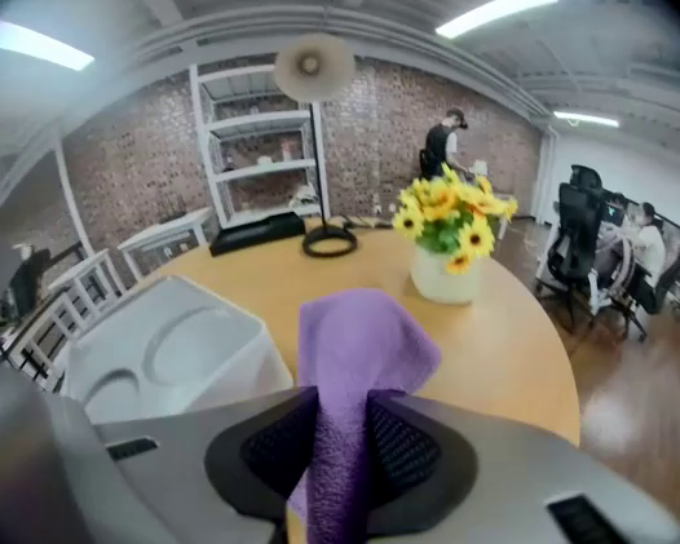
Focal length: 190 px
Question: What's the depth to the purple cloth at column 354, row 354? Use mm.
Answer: about 102 mm

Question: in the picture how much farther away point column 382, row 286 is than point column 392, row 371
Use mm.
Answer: about 232 mm

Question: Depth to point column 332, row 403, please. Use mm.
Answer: about 90 mm

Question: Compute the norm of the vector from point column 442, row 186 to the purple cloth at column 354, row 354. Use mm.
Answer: about 255 mm

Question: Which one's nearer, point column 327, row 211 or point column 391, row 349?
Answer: point column 391, row 349

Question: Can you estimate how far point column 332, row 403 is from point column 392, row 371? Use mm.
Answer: about 42 mm

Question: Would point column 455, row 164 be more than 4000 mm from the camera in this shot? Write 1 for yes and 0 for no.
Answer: 0

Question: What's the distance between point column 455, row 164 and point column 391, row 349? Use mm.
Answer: about 2597 mm

